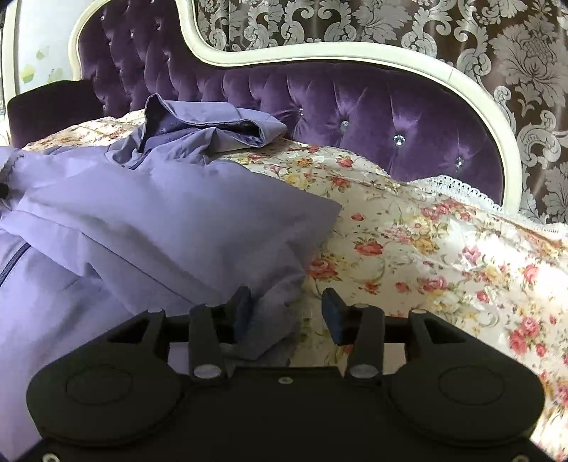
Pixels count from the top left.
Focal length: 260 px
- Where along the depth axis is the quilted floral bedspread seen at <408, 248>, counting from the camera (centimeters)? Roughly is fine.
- 22cm
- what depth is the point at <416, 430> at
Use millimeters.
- 36mm
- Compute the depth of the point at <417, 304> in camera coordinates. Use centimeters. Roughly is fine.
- 17cm
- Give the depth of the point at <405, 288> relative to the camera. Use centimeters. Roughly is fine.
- 18cm
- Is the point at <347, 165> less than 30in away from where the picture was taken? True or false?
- true
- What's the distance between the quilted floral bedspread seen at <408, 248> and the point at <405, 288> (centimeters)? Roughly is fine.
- 5cm
